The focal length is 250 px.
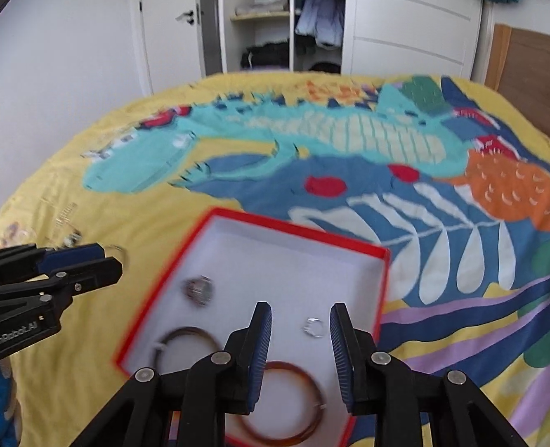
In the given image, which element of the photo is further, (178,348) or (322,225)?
(322,225)

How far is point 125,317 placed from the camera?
23.8 cm

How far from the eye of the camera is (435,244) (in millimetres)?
266

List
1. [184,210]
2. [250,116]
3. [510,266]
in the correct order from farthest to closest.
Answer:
[250,116] > [184,210] > [510,266]

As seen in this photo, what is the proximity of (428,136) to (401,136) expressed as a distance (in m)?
0.075

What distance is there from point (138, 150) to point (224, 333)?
514mm

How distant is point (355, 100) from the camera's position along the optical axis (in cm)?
65.7

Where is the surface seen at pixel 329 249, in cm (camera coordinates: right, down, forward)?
(5.6, 2.7, 26.1)

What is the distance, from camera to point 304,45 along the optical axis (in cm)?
121.3

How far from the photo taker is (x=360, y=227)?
0.286 metres

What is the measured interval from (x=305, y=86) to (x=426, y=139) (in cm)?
51.3

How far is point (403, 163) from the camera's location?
0.400 m

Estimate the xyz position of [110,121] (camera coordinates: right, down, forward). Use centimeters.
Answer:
(-67.1, -42.1, 81.7)

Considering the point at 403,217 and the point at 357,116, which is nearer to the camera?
the point at 403,217

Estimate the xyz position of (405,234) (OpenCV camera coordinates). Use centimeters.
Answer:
(15.9, 1.2, 28.4)

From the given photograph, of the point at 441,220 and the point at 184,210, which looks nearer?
the point at 441,220

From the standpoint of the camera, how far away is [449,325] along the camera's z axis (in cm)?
18.6

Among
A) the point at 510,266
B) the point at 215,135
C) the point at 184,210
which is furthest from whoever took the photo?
the point at 215,135

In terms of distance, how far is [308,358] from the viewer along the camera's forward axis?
198mm

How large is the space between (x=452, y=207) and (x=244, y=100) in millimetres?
629

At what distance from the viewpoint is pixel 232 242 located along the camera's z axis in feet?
0.983

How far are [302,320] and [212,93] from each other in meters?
0.849

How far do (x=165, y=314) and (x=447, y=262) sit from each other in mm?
322
